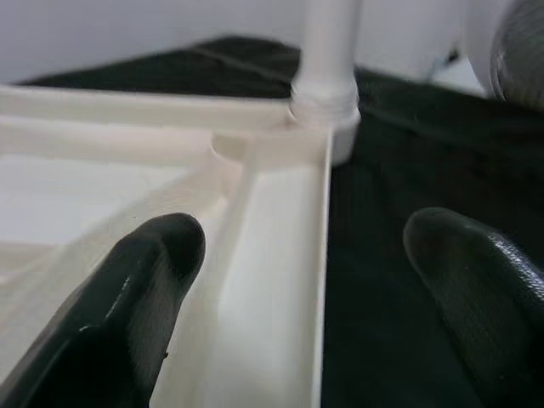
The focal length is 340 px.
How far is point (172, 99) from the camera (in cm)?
27.1
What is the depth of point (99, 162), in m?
0.248
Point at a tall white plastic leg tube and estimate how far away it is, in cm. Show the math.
Position in the image: (325, 93)
Edges: (293, 82), (355, 82)
Apparent size = 355 - 293 = 62 px
Real size ≈ 4.5 cm
Distance from the camera = focal length · real size / apparent size = 340 · 4.5 / 62 = 24.7 cm
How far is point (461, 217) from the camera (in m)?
0.086
